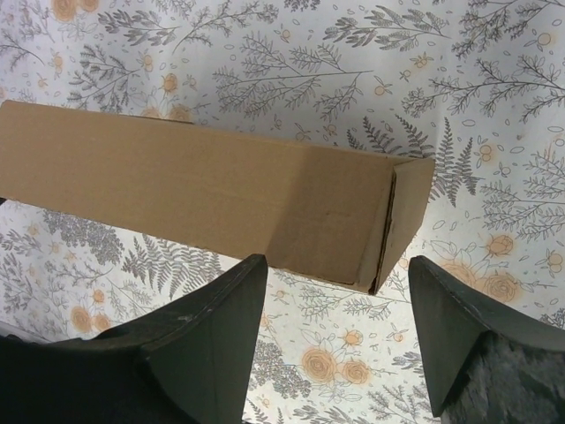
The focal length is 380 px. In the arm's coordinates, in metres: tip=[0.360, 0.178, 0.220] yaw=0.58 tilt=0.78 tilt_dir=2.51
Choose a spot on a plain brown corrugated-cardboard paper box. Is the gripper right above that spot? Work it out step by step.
Plain brown corrugated-cardboard paper box: pixel (240, 194)
Where the gripper would land: (352, 251)
Gap right in the image: about -0.058 m
Gap up in the image: about 0.024 m
Image right, in the arm's axes = (cos(yaw), sin(yaw)) = (cos(0.58), sin(0.58)) = (0.836, 0.548)
Image up, in the arm's axes = (-sin(yaw), cos(yaw)) = (-0.548, 0.836)
Move = gap right * image right + gap up * image up = -0.058 * (0.836, 0.548) + 0.024 * (-0.548, 0.836) = (-0.062, -0.012) m
Goal = tip + move = (0.360, 0.178) + (-0.062, -0.012) = (0.298, 0.166) m
Distance to move = sqrt((-0.062)^2 + (-0.012)^2) = 0.063 m
Lined up (within 0.02 m)? 0.063 >= 0.02, so no
